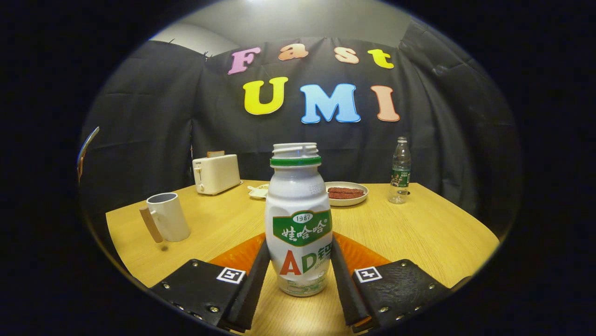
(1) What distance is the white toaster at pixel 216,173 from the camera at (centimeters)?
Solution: Maybe 57.0 centimeters.
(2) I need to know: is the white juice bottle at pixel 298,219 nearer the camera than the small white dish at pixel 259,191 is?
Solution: yes
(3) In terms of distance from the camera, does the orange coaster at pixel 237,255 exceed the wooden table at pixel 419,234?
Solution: no
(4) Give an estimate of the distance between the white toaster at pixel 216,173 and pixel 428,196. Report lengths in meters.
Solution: About 0.849 meters, straight-line.
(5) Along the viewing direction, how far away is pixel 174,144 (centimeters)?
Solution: About 94.4 centimeters.
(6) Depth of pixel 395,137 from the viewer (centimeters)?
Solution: Its depth is about 76.3 centimeters.
